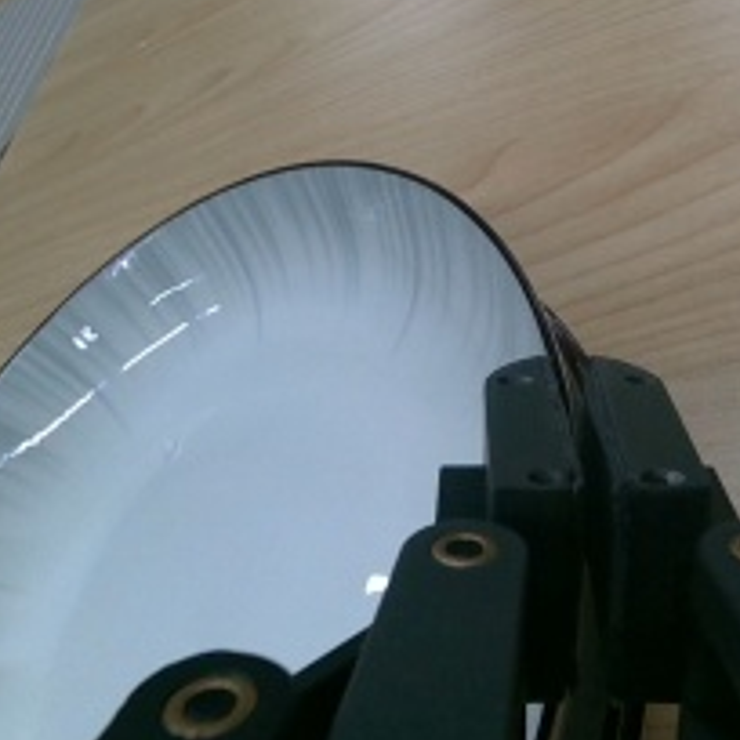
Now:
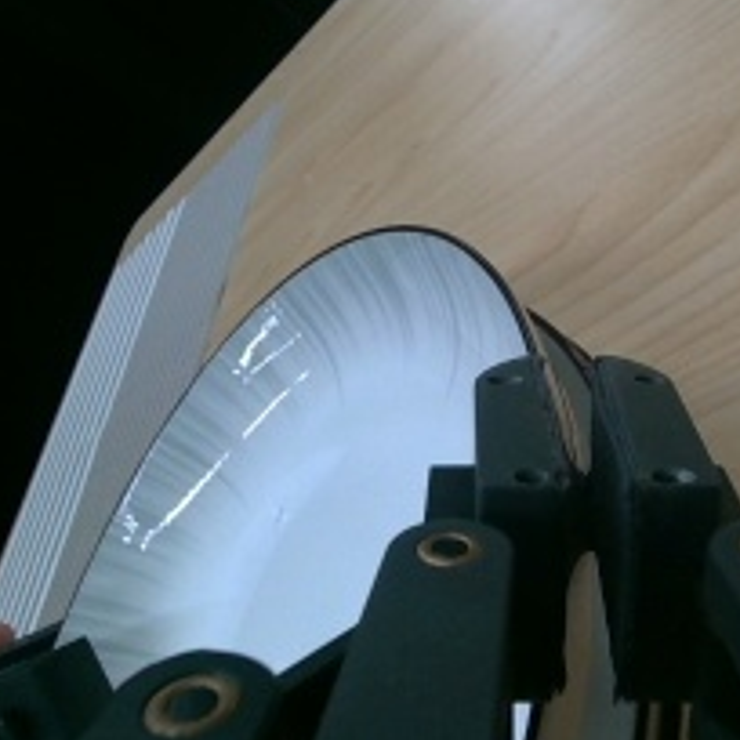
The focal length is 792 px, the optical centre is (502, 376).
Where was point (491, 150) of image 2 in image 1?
[393, 66]
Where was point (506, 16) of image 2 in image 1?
out of view
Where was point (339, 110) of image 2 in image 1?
out of view
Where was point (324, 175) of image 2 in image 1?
[165, 47]
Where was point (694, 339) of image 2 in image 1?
[622, 308]
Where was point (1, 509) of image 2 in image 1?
out of view
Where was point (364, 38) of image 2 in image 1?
out of view
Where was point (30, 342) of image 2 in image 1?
out of view
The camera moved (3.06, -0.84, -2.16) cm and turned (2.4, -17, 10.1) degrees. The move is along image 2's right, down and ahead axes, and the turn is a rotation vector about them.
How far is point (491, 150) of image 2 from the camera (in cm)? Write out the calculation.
Same point in image 1: (393, 66)
Lens distortion: small
Without the rotation = (393, 66) rotated by (-2.4, 17, -10.1) degrees = (579, 108)
Disparity in x = 579 - 491 = 88 px
Pixels from centre = 579 - 502 = 77 px
Depth = (focal length * move right - pixels from centre * move ahead) / disparity = (792 * 3.06 - 77 * (-2.16)) / 88 = (2423.52 - (-166.32)) / 88 = 2589.84 / 88 = 29.4 cm
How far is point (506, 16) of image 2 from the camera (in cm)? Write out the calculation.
Same point in image 1: out of view, so can't triangulate
Depth ≈ 33.5 cm
